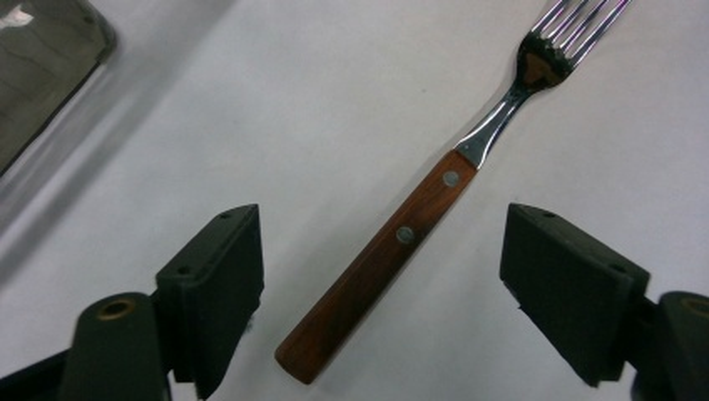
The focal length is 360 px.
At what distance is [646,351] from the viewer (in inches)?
2.46

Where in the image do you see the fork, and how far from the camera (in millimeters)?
(402,243), 130 millimeters

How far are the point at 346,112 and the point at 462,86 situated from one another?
49 millimetres

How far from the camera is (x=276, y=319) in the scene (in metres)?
0.13

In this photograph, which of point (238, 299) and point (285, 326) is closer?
point (238, 299)

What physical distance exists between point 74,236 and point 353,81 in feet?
0.39

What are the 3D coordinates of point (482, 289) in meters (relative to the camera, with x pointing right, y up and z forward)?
(0.049, -0.034, 0.138)

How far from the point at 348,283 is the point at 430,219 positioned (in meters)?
0.04

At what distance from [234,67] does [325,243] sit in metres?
0.08

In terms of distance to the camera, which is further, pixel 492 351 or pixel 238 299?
pixel 492 351

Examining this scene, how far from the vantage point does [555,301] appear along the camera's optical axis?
0.08 m

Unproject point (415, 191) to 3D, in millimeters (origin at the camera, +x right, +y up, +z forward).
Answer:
(23, 4, 135)

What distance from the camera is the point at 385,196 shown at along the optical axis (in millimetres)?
140

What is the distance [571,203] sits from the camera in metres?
0.14

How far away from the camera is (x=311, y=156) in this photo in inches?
5.52

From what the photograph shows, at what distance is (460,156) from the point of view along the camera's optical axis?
0.14 metres

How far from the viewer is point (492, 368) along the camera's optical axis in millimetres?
135
